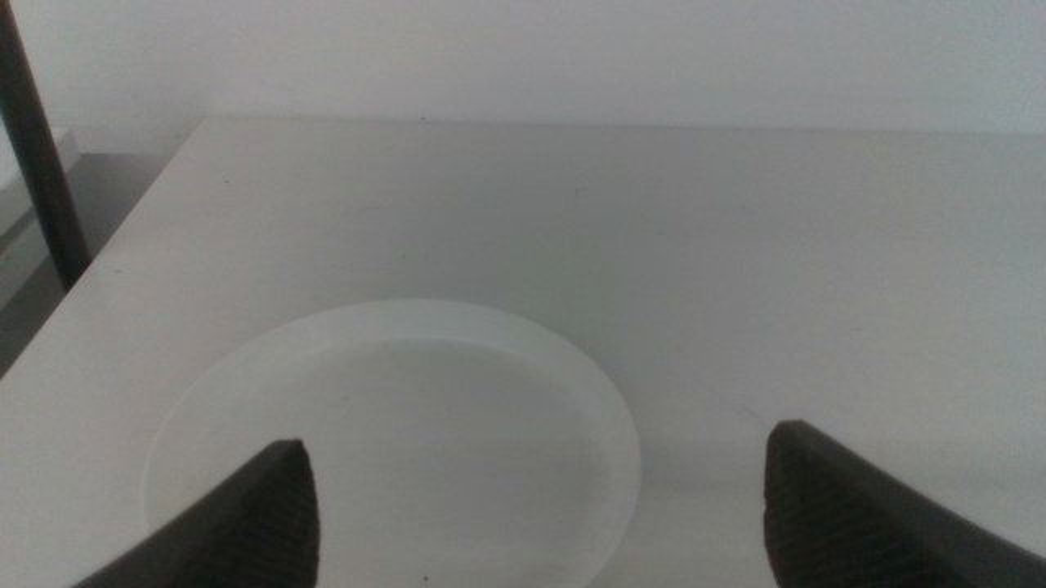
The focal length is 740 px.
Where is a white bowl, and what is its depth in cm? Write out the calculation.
Position in the image: (393, 441)
Opposite edges: (157, 443), (638, 443)
Span in pixels = 638 − 157 = 481 px
Real span ≈ 19.8 cm
Depth = focal length × real span ÷ span in pixels = 740 × 19.8 ÷ 481 = 30.5 cm
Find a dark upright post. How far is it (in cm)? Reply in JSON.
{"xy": [40, 155], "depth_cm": 38.4}
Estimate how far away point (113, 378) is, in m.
0.353
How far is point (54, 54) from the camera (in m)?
0.586
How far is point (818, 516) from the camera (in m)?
0.101
